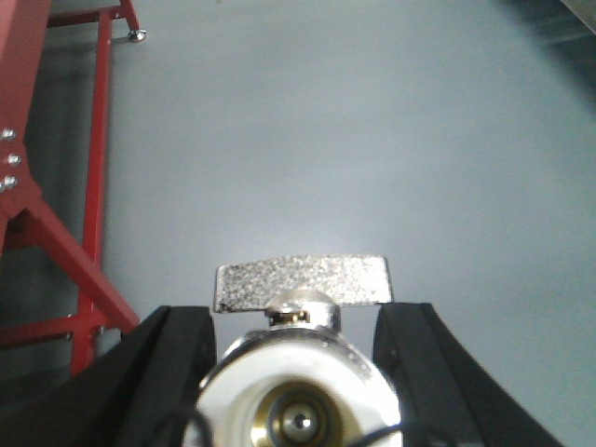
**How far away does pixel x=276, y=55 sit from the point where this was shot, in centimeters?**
about 180.0 cm

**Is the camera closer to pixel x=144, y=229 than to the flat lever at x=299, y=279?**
no

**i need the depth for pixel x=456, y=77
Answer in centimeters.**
about 167.7 cm

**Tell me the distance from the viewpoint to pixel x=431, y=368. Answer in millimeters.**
about 108 mm

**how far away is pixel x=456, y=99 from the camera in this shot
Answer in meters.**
about 1.620 m

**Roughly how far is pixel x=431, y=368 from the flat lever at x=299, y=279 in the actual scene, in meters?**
about 0.059 m

